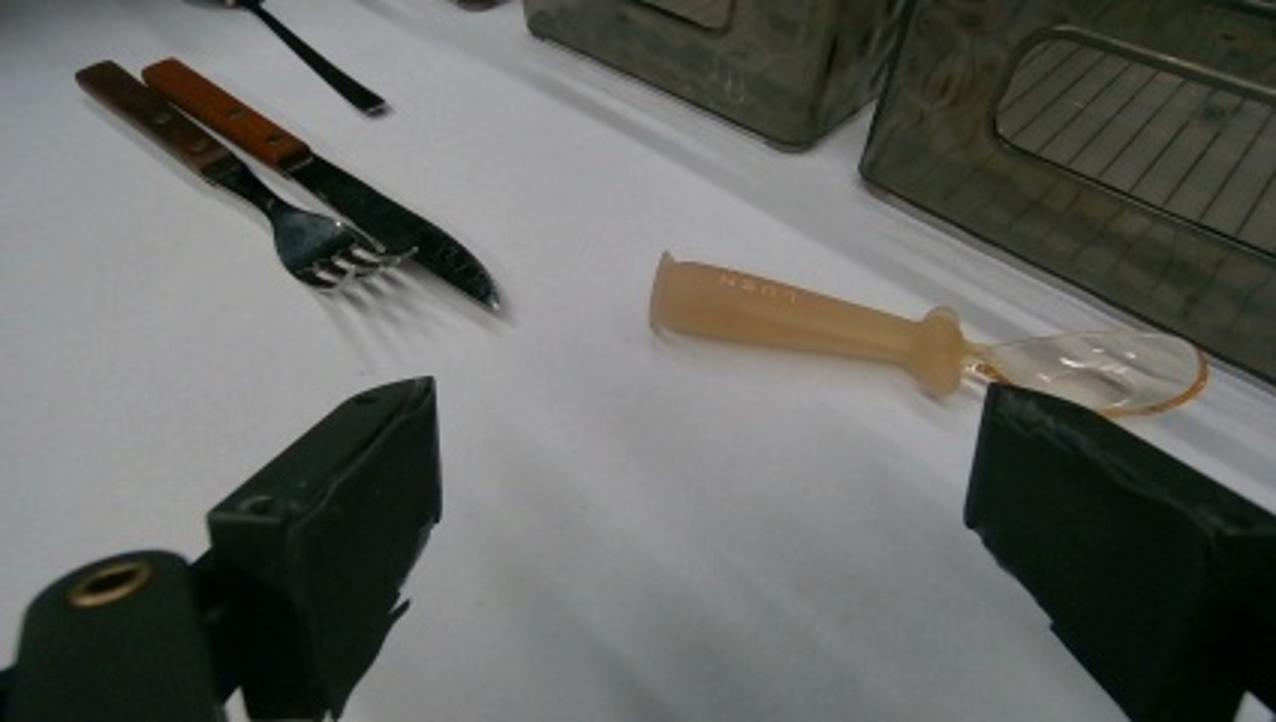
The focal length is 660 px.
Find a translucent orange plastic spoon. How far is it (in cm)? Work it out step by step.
Location: (1127, 371)
Endpoints: (651, 300), (1197, 388)
Size in the image = sqrt((1197 - 651)^2 + (388 - 300)^2) = 553 px
True size ≈ 13.8 cm
Distance = focal length * true size / size in the image = 660 * 13.8 / 553 = 16.5 cm
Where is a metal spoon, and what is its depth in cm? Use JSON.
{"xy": [356, 94], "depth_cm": 25.7}
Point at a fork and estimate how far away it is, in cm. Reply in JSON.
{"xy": [329, 257], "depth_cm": 19.4}
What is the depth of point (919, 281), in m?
0.188
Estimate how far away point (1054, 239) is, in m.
0.180
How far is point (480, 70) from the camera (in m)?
0.271
